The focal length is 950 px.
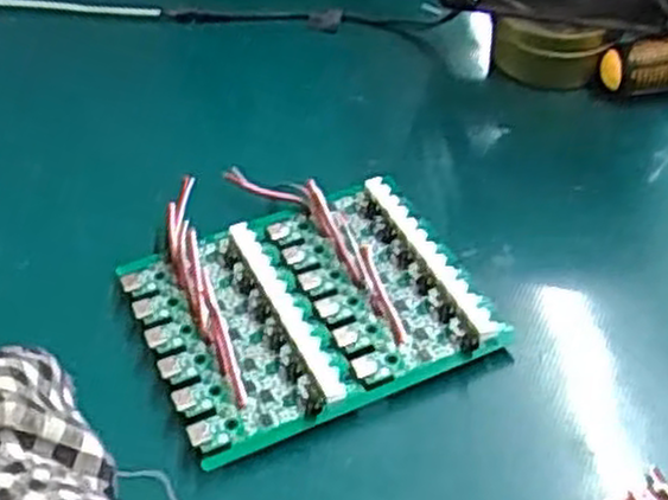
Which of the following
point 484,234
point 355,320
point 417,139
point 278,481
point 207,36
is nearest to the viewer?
point 278,481

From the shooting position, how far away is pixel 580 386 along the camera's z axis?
340mm

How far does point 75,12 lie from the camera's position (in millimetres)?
529

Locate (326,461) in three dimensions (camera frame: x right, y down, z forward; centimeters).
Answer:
(-0.2, 7.4, 33.0)

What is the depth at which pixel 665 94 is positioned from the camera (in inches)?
17.51

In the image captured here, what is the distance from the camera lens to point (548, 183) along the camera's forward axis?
417 millimetres

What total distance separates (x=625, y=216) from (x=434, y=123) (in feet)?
0.338

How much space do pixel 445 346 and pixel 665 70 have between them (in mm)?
190

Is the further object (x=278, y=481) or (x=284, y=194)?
(x=284, y=194)

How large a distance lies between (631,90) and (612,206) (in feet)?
0.241

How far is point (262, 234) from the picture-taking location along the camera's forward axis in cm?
39.2

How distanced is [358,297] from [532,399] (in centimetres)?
7.6

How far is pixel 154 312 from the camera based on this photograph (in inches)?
14.47

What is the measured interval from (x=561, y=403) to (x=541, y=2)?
208mm

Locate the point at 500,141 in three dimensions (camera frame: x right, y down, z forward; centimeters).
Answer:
(7.9, -5.1, 44.8)

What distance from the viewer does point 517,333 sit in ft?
1.178

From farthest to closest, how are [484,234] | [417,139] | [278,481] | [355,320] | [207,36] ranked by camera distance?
[207,36] > [417,139] > [484,234] > [355,320] > [278,481]

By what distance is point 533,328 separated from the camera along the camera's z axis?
0.360 metres

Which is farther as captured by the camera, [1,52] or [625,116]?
[1,52]

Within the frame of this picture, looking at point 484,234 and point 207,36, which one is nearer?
point 484,234

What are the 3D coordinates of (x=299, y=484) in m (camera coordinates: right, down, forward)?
(-0.012, 0.080, 0.323)

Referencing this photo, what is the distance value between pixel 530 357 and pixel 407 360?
48 millimetres

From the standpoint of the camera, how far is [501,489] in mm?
320
